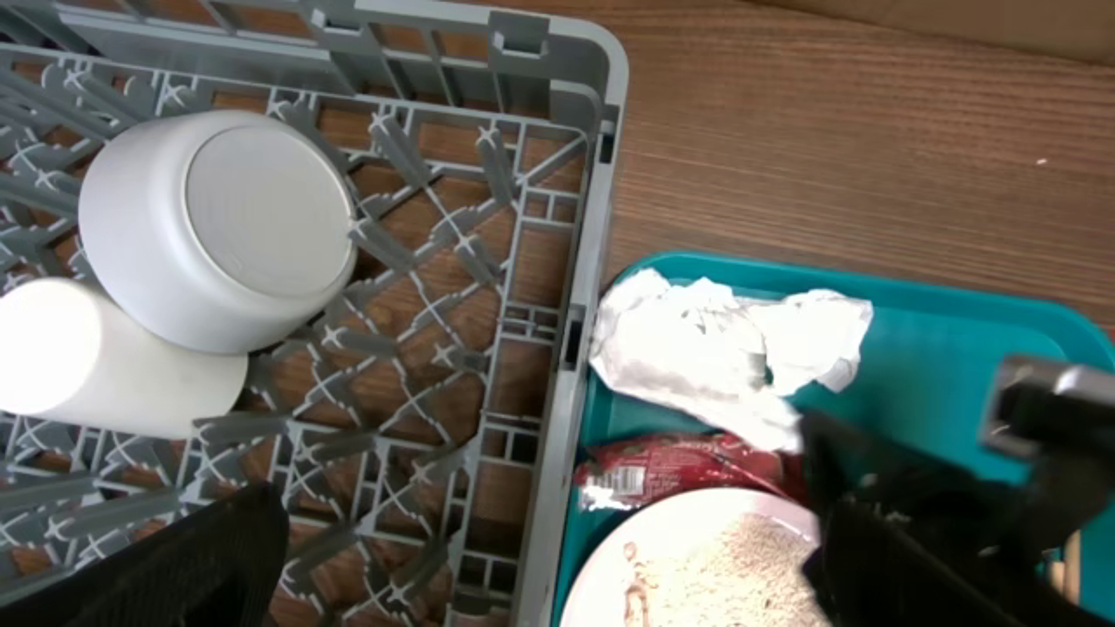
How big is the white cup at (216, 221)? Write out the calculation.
Real span ≈ 10.8 cm
Edge pixels: (216, 112), (216, 352)
Span in the image = 352 - 112 = 240 px
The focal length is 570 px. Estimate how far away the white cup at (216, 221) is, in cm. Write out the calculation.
Depth = focal length · real span / span in the image = 570 · 10.8 / 240 = 25.6 cm
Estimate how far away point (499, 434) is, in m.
0.33
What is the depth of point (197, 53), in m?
0.33
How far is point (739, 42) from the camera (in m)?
0.38
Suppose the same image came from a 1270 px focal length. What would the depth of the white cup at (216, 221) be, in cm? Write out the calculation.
Depth = focal length · real span / span in the image = 1270 · 10.8 / 240 = 57.1 cm
